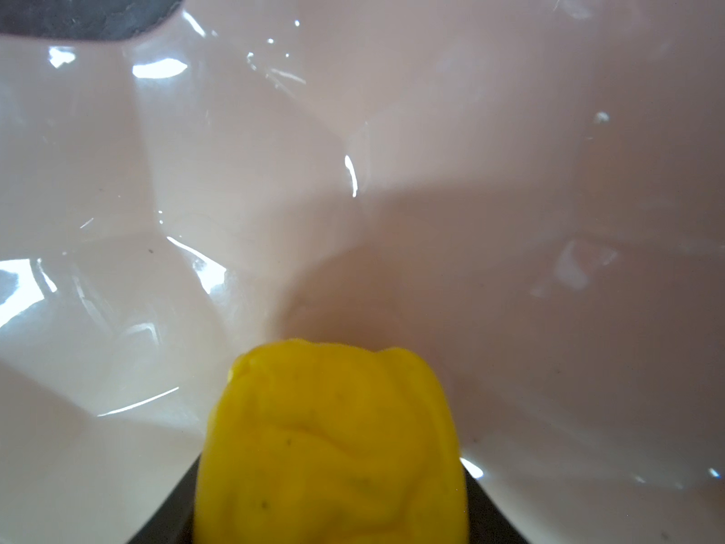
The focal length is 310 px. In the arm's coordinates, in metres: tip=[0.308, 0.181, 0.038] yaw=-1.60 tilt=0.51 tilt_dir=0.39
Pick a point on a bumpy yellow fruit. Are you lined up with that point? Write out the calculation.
Bumpy yellow fruit: pixel (389, 490)
Going straight down, the gripper lands at: (317, 438)
Offset right in the image ≈ 0.021 m
Offset up in the image ≈ 0.008 m (as if seen from straight overhead; perspective puts the point's pixel below the landing spot)
Image right, in the arm's axes = (cos(yaw), sin(yaw)) = (cos(-1.60), sin(-1.60)) = (-0.029, -1.000)
Image up, in the arm's axes = (-sin(yaw), cos(yaw)) = (1.000, -0.029)
Move = offset right × image right + offset up × image up = 0.021 × (-0.029, -1.000) + 0.008 × (1.000, -0.029) = (0.007, -0.021) m
Target = tip + move = (0.308, 0.181) + (0.007, -0.021) = (0.315, 0.160) m
Length of the move = √(0.007² + (-0.021)²) = 0.022 m
Lined up (within 0.02 m)? 0.022 ≥ 0.02, so no
